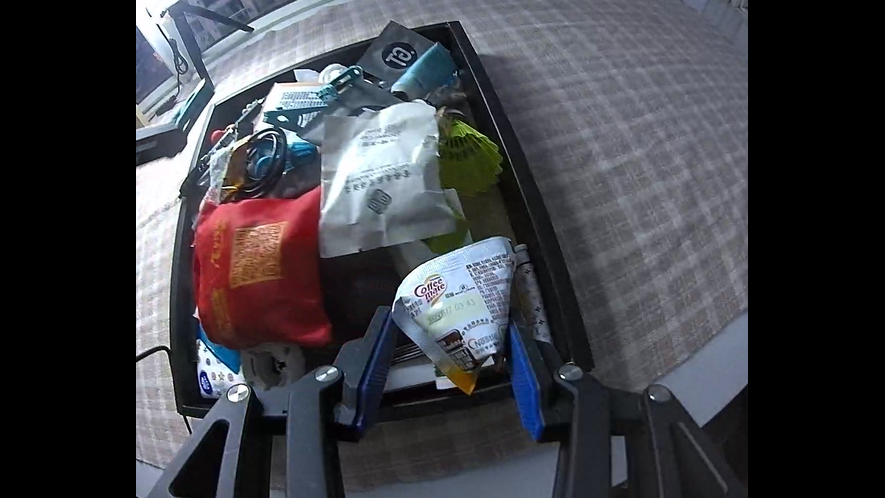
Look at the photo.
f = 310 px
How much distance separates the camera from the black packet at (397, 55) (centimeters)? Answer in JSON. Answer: {"answer_cm": 27.3}
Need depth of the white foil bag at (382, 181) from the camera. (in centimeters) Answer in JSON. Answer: {"answer_cm": 16.6}
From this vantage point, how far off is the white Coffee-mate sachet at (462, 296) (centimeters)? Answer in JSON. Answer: {"answer_cm": 11.1}
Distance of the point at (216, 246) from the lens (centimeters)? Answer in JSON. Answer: {"answer_cm": 15.8}
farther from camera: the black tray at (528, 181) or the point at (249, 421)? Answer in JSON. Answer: {"answer": "black tray at (528, 181)"}
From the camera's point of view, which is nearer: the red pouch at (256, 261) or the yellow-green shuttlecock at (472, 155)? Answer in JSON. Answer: {"answer": "red pouch"}
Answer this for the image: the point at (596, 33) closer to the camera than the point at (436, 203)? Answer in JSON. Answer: {"answer": false}
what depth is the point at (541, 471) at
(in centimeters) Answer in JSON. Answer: {"answer_cm": 17.9}
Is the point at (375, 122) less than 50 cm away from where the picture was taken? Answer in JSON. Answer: {"answer": true}
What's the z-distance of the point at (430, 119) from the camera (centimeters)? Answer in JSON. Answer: {"answer_cm": 18.2}
